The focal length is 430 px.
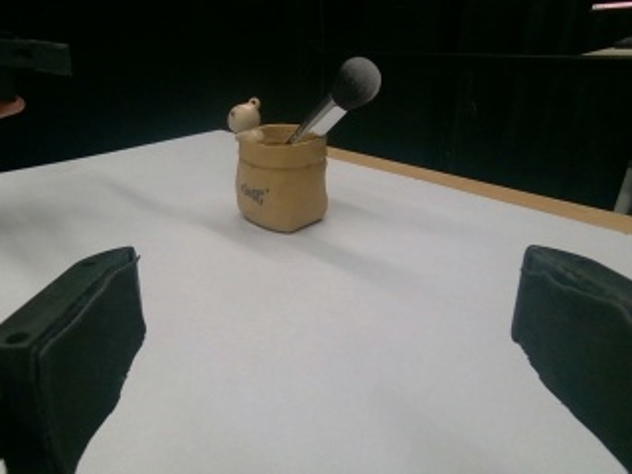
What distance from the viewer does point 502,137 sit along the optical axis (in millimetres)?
1666

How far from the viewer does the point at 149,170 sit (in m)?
0.524

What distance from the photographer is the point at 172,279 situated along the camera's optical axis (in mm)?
299

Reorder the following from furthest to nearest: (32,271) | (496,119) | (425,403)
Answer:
(496,119) > (32,271) > (425,403)

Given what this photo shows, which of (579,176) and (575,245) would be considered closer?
(575,245)

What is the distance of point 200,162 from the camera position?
1.815ft

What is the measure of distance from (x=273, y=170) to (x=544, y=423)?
242 mm

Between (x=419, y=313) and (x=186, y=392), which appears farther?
(x=419, y=313)

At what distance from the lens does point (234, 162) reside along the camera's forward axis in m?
0.554

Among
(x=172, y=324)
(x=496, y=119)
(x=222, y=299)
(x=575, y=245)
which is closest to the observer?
(x=172, y=324)

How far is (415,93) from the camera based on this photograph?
1.537 metres

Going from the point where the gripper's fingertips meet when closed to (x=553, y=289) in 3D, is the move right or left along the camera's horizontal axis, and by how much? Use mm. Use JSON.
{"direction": "right", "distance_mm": 41}

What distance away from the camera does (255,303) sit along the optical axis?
10.80 inches

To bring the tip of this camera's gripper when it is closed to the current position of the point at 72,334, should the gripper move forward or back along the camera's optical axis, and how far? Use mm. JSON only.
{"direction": "back", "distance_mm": 47}

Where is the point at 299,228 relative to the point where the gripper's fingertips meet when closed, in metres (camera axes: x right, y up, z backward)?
(-0.016, 0.014, -0.257)

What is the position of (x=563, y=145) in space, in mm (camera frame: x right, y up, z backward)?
(935, 348, -1683)

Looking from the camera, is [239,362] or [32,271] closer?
[239,362]

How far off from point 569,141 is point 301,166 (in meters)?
1.677

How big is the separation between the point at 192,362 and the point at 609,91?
1.865m

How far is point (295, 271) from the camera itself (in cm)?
31.0

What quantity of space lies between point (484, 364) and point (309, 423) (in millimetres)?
99

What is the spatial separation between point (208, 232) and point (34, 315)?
0.308 meters

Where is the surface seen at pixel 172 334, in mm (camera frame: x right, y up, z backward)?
(-84, -57, -245)

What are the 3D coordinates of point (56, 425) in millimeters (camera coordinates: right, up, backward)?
(-38, -28, -61)

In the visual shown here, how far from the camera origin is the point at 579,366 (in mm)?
72

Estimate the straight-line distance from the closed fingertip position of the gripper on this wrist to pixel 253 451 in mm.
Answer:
110

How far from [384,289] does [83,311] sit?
0.238 m
